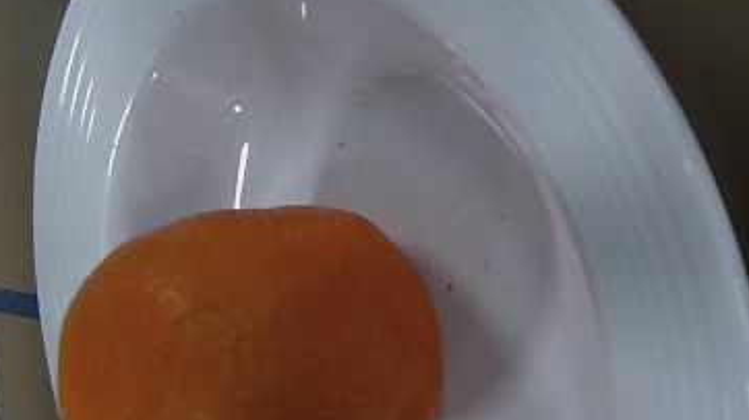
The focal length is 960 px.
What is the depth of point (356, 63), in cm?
21.4
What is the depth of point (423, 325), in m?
0.202
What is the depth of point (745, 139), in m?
0.170
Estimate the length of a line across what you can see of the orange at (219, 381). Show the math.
Actual size ≈ 7.5 cm
Edge pixels: (58, 381), (441, 381)
Size in pixels = 441 - 58 = 383 px
